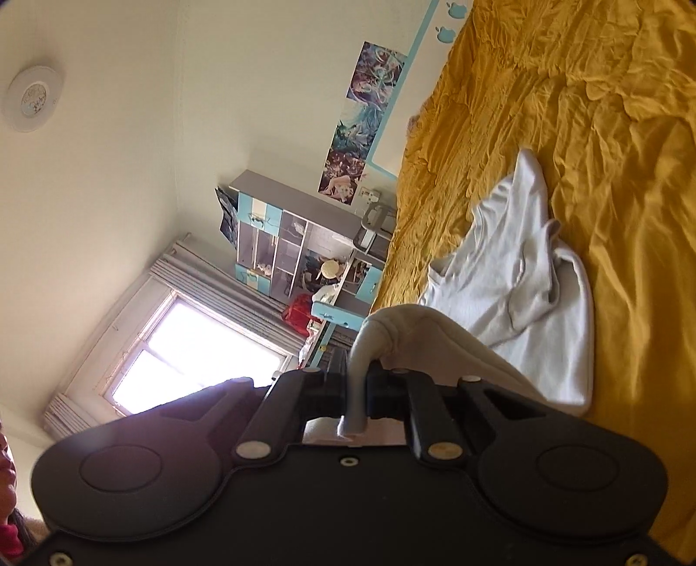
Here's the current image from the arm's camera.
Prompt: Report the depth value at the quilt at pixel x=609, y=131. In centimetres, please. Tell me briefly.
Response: It's about 19.3 centimeters away.

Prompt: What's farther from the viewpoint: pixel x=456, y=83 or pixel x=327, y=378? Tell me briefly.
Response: pixel x=456, y=83

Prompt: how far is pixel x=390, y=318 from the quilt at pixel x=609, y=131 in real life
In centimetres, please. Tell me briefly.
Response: Looks like 26.7 centimeters.

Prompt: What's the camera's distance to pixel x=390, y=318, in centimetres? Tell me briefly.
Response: That's 12.2 centimeters.

